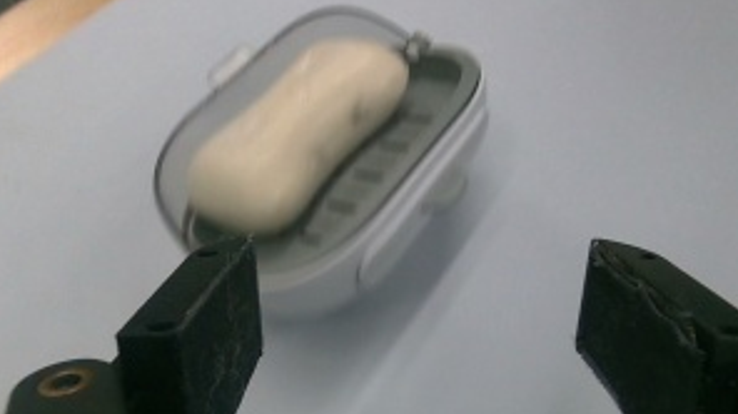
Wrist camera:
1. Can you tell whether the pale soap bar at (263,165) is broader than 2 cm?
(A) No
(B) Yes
B
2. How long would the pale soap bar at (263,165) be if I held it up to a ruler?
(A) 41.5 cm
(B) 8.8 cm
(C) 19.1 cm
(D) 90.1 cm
B
